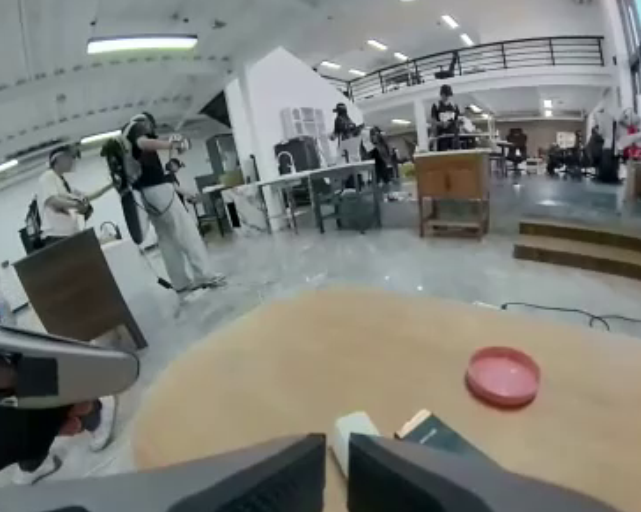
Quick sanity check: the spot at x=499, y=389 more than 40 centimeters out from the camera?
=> no
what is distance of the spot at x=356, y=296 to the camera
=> approximately 51.6 centimeters
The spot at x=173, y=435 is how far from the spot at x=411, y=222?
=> approximately 288.0 centimeters
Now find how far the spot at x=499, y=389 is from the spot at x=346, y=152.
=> approximately 324.1 centimeters
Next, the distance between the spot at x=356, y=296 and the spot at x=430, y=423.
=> approximately 32.6 centimeters
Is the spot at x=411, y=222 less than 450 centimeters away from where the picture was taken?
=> yes
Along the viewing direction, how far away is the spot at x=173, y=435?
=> approximately 25.6 centimeters
